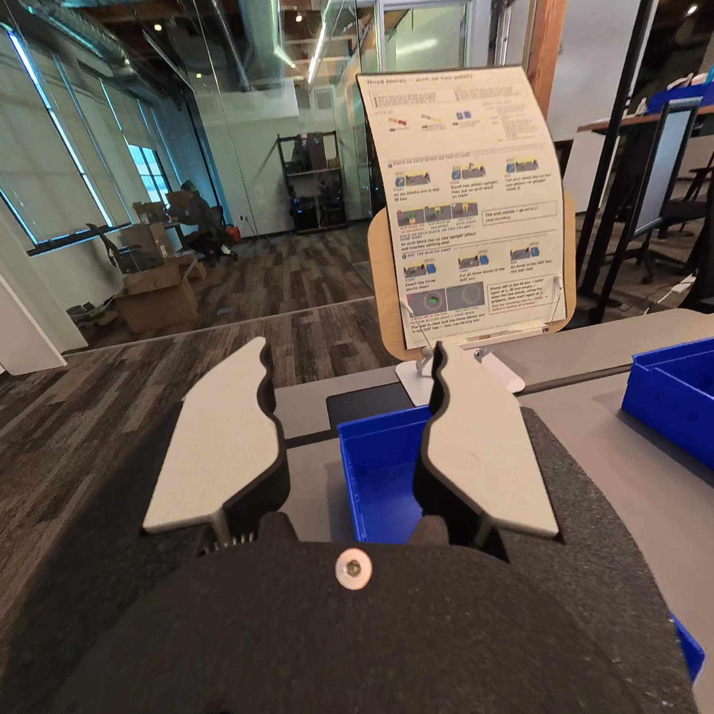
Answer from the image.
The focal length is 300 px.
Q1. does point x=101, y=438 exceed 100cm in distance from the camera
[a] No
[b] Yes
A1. [b]

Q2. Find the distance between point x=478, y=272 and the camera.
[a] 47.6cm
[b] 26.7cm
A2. [a]

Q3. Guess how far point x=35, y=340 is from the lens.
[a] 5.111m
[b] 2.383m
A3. [b]

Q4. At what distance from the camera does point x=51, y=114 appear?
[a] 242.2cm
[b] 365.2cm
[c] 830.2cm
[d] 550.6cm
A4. [b]

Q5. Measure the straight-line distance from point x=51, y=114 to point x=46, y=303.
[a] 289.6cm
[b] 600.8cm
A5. [a]

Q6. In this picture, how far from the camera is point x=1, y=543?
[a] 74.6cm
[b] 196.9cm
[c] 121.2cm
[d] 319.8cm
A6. [c]

